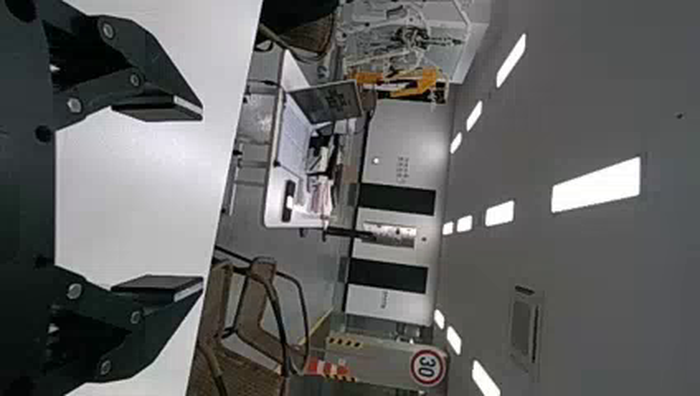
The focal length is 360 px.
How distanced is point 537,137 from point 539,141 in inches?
2.79

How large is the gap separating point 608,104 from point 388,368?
6591 millimetres

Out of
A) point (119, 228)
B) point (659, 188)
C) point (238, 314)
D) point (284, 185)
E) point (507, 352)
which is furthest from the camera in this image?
point (507, 352)

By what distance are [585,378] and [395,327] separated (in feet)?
25.072

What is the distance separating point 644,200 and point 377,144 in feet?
25.880

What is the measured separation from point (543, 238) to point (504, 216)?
4.377ft

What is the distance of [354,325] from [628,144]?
28.686ft

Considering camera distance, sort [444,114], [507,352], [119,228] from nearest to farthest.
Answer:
[119,228]
[507,352]
[444,114]

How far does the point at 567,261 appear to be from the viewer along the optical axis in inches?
125.82

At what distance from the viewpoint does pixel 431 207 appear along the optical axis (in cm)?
995.5

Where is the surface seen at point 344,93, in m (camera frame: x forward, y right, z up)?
(1.254, -0.040, 0.361)

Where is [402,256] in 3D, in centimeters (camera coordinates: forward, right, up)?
(1010.9, 130.4, -169.7)

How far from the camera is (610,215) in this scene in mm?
2662

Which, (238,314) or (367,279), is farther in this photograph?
(367,279)

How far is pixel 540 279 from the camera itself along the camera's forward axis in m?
3.679

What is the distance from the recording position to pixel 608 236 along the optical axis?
264.3cm

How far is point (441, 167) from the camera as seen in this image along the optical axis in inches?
385.15

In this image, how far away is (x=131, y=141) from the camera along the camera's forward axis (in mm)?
401

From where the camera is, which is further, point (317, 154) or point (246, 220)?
point (246, 220)

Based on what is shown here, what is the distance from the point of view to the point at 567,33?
3.799 m

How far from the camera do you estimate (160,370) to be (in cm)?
49.3

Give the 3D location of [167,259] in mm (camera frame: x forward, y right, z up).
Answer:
(489, -258, -87)

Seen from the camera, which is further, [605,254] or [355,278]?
[355,278]
